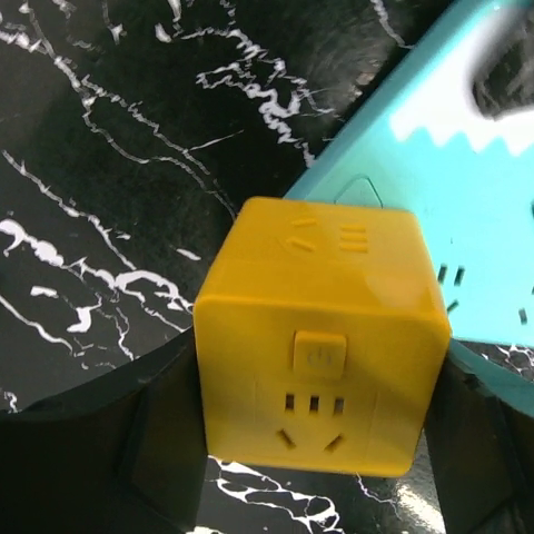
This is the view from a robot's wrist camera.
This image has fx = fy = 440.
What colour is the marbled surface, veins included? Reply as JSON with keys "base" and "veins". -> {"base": "black", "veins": "white"}
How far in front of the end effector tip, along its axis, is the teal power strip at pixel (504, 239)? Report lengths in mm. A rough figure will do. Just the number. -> 23
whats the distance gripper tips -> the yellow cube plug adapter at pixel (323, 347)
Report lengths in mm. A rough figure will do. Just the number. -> 52
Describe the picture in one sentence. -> A yellow cube with socket slots is between dark gripper fingers, above a black marble-patterned surface with a teal object beside it.
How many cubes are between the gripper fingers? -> Just one
